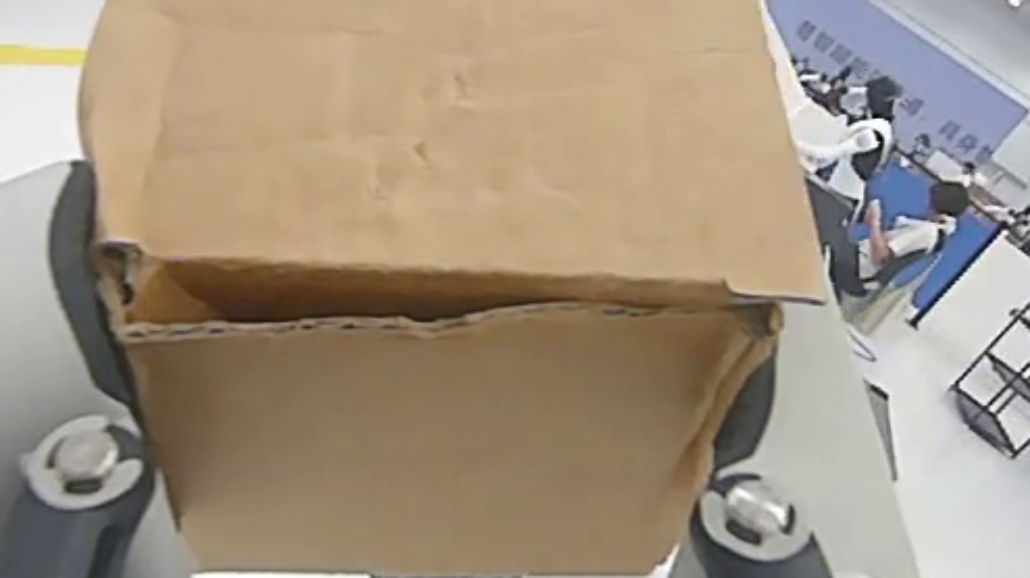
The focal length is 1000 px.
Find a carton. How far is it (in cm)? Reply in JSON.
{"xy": [433, 154], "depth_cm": 10.3}
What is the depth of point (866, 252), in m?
5.44
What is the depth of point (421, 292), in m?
0.10
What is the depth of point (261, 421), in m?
0.11
